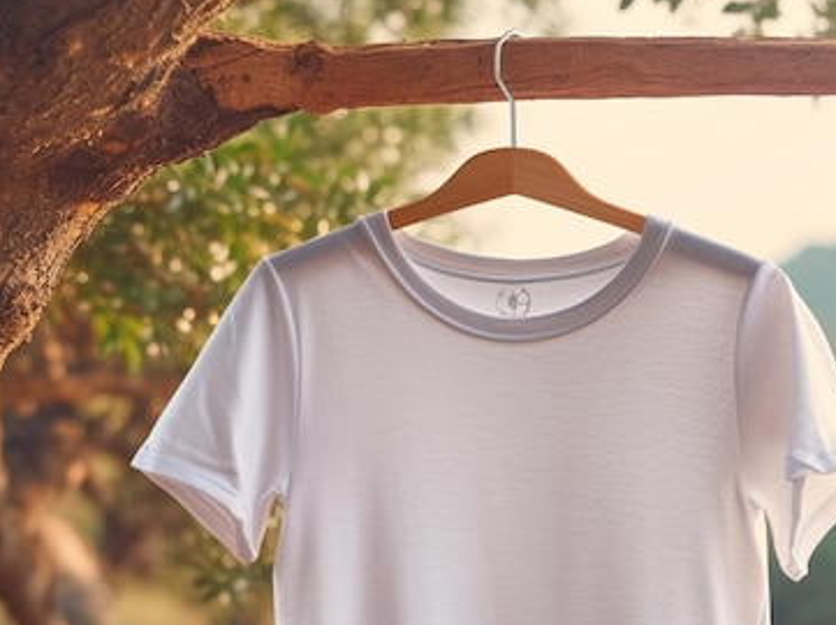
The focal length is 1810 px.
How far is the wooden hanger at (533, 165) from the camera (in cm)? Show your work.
Edge pixels: (388, 217), (647, 217)
Real size ≈ 29.2 cm
Size in the image = 647 - 388 = 259 px
Depth = focal length * real size / size in the image = 1810 * 29.2 / 259 = 204.1 cm
